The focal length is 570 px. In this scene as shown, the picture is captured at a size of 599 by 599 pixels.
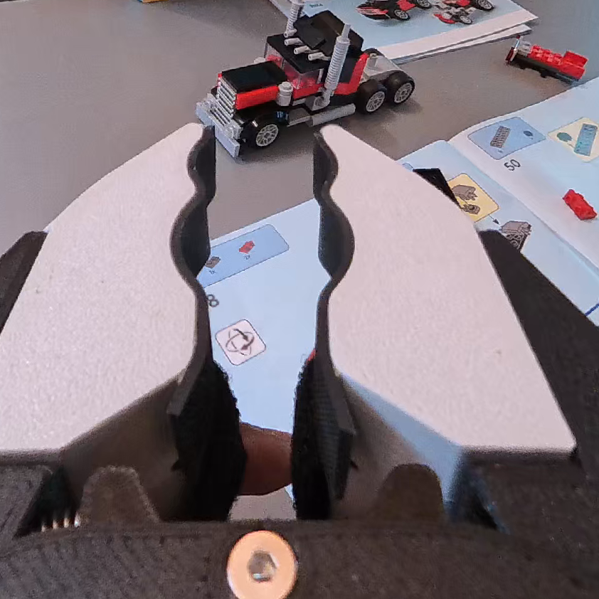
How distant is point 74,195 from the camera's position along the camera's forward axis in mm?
261

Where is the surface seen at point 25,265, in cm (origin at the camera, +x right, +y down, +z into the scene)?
(-4.2, -0.6, 8.6)

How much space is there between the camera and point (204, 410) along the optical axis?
208 mm

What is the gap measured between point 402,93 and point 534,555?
1.077 feet

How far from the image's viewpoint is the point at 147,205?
97 mm

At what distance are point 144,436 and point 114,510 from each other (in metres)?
0.011

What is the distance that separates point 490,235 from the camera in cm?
9.5

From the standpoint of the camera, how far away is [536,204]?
322mm

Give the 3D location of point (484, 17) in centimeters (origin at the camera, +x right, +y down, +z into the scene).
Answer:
(15.3, -23.2, 44.2)

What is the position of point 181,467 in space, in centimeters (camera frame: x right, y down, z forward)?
(-3.9, 5.1, 19.9)

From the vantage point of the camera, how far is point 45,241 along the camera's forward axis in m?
0.090

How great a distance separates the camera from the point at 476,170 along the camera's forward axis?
0.328 metres

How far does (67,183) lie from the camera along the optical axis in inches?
10.38

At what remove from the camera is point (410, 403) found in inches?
2.85
